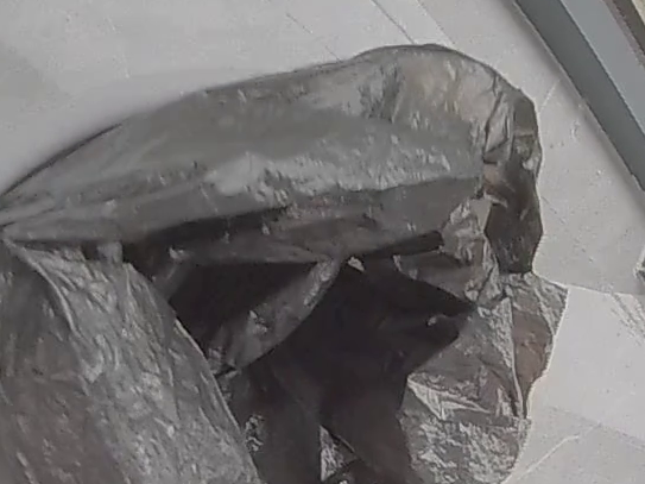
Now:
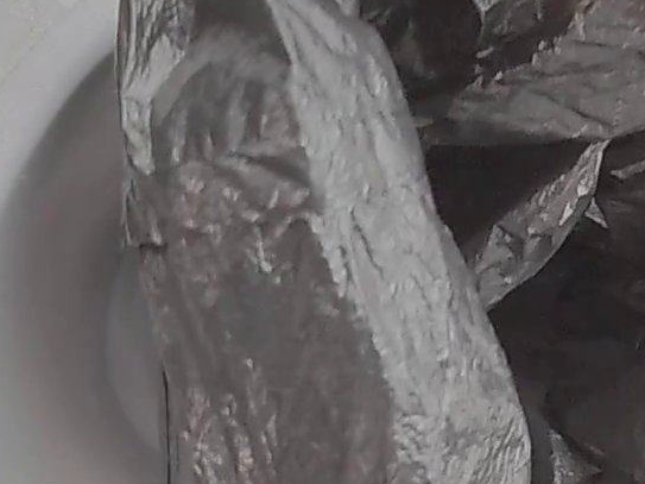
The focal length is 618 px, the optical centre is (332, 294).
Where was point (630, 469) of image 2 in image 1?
[371, 463]
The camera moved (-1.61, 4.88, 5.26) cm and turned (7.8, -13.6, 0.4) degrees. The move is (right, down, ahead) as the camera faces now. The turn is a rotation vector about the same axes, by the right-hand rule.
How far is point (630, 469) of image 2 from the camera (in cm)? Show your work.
In image 1: (371, 463)
Lens distortion: too large to triangulate
Depth ≈ 17.5 cm
